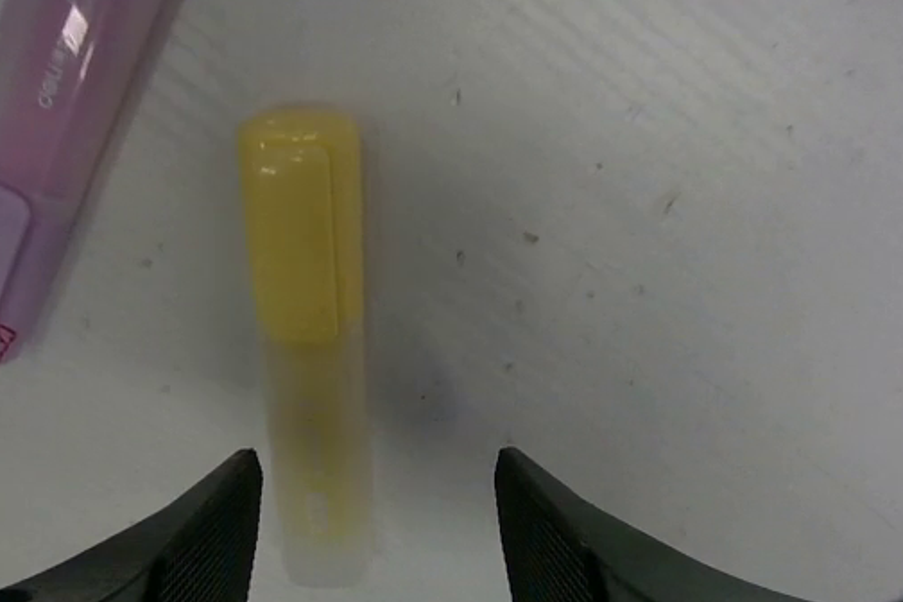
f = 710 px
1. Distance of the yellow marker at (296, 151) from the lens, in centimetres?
13.1 centimetres
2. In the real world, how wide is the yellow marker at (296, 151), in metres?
0.020 metres
